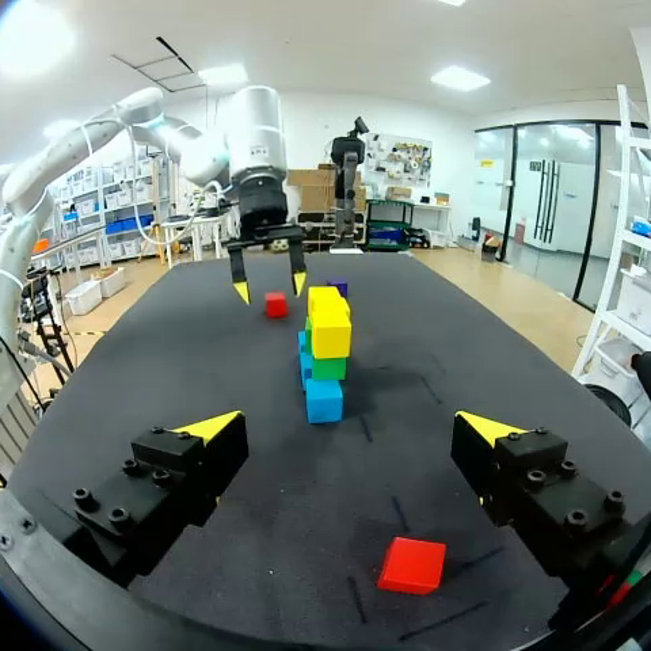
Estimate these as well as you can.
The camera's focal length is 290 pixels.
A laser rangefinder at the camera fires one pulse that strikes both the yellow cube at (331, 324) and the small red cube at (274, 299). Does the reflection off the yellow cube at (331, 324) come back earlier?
Yes
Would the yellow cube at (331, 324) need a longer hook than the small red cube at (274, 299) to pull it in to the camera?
No
